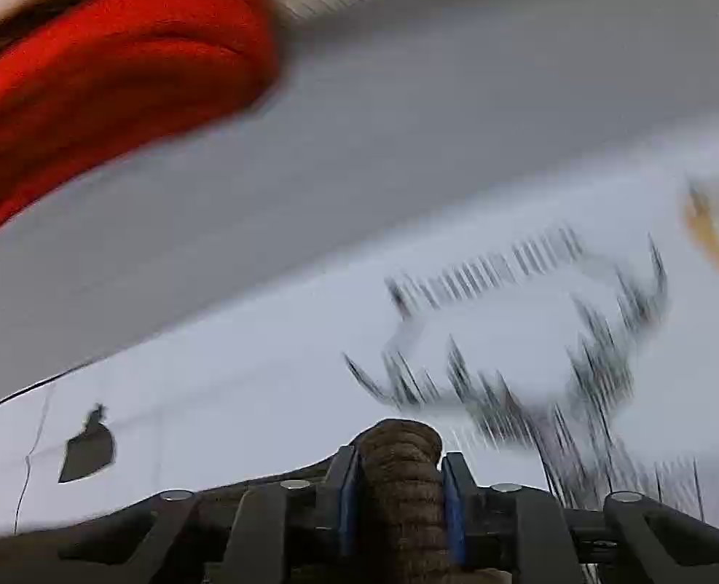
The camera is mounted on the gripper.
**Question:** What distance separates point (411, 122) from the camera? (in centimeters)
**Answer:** Point (411, 122) sits about 50 centimeters away.

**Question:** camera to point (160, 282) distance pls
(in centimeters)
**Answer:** Roughly 46 centimeters from the viewpoint.

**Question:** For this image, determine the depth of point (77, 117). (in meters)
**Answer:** The depth is 0.67 meters.

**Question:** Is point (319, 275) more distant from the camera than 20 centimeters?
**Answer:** Yes

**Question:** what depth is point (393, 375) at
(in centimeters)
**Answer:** It's roughly 29 centimeters from the lens.

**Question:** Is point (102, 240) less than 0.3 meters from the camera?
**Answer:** No

